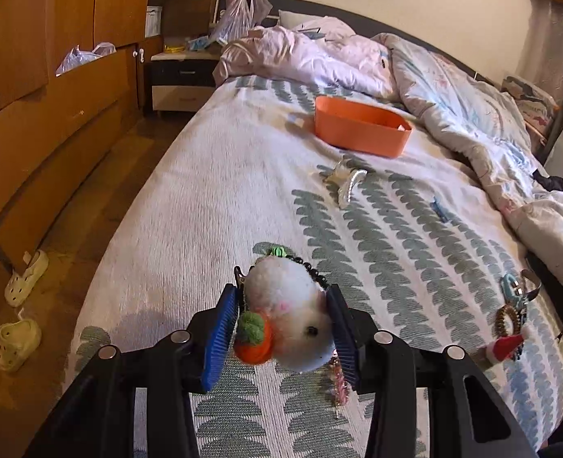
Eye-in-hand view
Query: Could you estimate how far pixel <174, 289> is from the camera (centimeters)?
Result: 20.0 centimeters
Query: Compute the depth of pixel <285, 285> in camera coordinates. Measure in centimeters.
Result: 10.6 centimeters
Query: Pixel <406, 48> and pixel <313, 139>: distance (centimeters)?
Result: 101.2 centimeters
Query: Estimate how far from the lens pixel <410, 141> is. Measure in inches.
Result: 22.8 inches
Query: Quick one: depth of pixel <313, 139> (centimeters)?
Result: 44.4 centimeters
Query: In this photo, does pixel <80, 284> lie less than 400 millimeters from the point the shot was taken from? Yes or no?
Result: no
